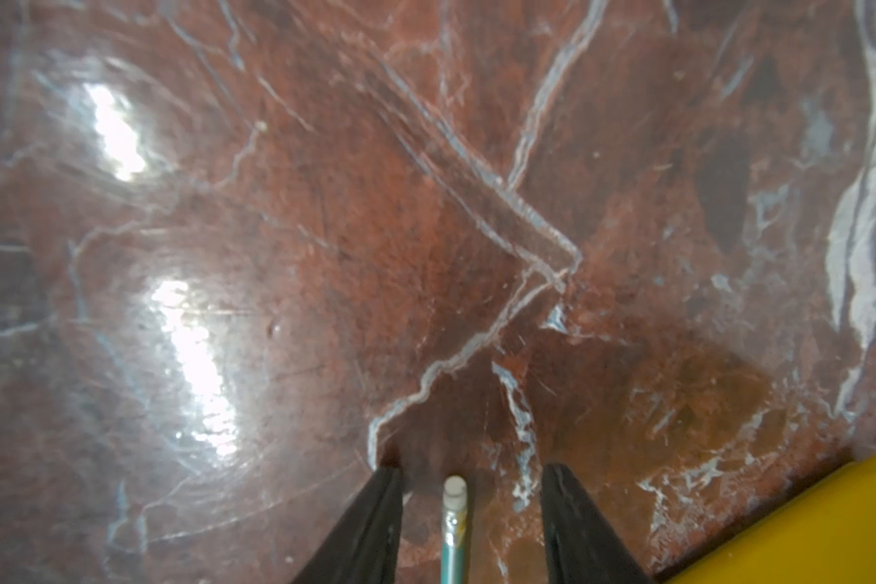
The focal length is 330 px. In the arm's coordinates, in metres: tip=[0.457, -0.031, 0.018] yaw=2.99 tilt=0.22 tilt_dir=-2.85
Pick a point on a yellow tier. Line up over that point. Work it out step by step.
Yellow tier: at (819, 521)
Going straight down, the gripper lands at: (468, 466)
Offset right in the picture ≈ 0.124 m
Offset up in the picture ≈ -0.034 m
Picture right, in the arm's axes = (cos(yaw), sin(yaw)) = (cos(2.99), sin(2.99)) = (-0.989, 0.151)
Picture up, in the arm's axes = (-sin(yaw), cos(yaw)) = (-0.151, -0.989)
Move = offset right × picture right + offset up × picture up = 0.124 × (-0.989, 0.151) + (-0.034) × (-0.151, -0.989) = (-0.118, 0.052) m
Target = tip + move = (0.457, -0.031) + (-0.118, 0.052) = (0.339, 0.021) m
Length of the move = √((-0.118)² + 0.052²) = 0.129 m
Lined up before the move (within 0.02 m)? 0.129 ≥ 0.02, so no
